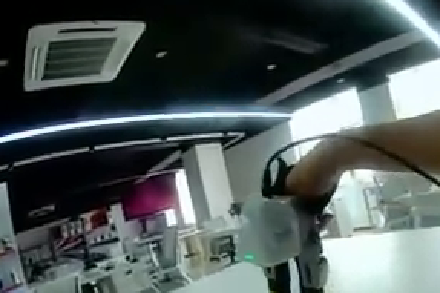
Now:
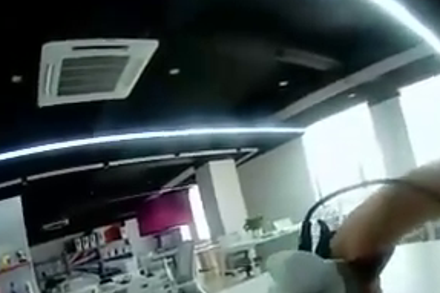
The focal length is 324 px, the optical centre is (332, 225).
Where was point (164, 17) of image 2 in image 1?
[154, 0]
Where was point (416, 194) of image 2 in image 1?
moved
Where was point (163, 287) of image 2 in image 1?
[147, 273]
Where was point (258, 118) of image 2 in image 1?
[246, 102]
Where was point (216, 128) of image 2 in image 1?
[204, 111]
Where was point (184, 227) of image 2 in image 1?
[170, 212]
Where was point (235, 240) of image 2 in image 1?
[220, 224]
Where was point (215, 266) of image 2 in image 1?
[200, 251]
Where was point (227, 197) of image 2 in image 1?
[213, 181]
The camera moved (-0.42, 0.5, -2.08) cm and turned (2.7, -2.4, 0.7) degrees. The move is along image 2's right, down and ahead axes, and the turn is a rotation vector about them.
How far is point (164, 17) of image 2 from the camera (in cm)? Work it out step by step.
Match in image 1: (154, 0)
Lens distortion: too large to triangulate
Estimated depth ≈ 183.4 cm
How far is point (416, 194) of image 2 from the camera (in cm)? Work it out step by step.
Match in image 1: it moved, so can't triangulate
Estimated depth ≈ 27.4 cm
